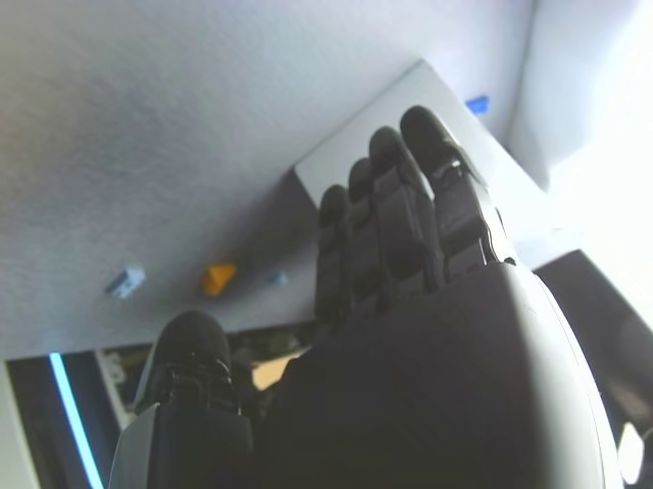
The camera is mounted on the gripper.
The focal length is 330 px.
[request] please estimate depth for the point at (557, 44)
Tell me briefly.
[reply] 0.303 meters, roughly.
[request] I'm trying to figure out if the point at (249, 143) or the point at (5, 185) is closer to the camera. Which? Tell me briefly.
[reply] The point at (5, 185).
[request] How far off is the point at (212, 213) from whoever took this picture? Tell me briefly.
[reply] About 0.306 meters from the camera.
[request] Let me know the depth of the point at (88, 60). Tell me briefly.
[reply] Maybe 0.156 meters.
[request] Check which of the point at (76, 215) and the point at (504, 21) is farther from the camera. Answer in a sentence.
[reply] The point at (504, 21) is the more distant one.
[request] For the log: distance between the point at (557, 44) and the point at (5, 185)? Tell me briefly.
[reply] Roughly 0.432 meters.
